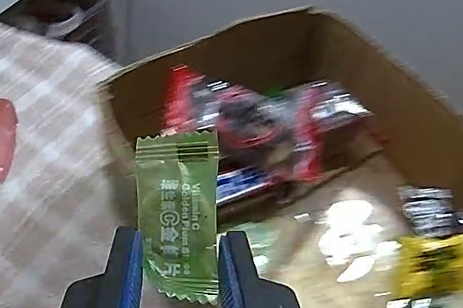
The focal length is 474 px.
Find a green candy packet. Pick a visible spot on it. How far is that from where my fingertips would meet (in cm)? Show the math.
Where the fingertips would meet: pixel (178, 254), depth ≈ 12.9 cm
Green candy packet: pixel (178, 214), depth ≈ 12.5 cm
Ahead = object depth - fingertip depth = 12.5 - 12.9 = -0.4 cm
Right of the fingertips ≈ 0.0 cm
Down from the fingertips ≈ -1.2 cm
Straight-line distance = √(ahead² + right² + down²) = √((-0.4)² + 0.0² + (-1.2)²) = 1.3 cm
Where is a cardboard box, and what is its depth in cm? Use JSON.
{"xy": [386, 68], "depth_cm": 26.9}
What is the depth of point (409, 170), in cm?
27.1
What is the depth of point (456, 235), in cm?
19.5
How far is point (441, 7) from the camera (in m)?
0.56
